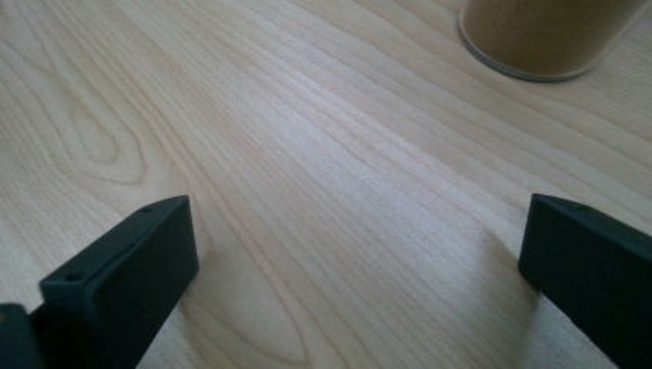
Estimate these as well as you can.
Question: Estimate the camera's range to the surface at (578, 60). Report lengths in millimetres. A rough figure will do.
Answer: 131 mm

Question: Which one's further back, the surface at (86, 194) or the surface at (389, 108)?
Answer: the surface at (389, 108)

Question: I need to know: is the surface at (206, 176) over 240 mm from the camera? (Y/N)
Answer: N

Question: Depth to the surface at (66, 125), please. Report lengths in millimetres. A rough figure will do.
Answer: 123 mm

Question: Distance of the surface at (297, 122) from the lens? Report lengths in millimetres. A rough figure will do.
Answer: 126 mm

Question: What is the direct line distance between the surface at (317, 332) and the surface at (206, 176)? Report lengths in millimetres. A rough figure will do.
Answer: 63 mm

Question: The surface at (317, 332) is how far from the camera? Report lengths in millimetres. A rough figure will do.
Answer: 93 mm

